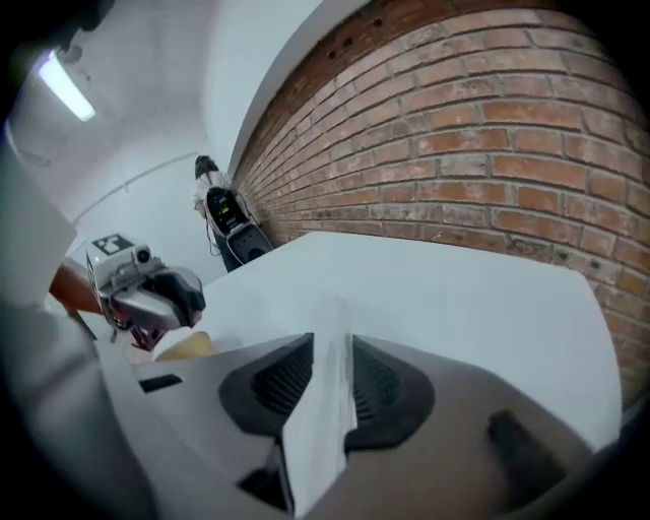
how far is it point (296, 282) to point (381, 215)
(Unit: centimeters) 38.2 cm
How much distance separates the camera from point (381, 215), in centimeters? 51.5 cm
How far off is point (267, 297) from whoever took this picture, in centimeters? 30.9 cm
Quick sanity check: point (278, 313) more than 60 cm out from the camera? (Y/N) N
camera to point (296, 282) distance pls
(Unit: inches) 13.0 in
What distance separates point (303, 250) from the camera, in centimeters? 48.9 cm
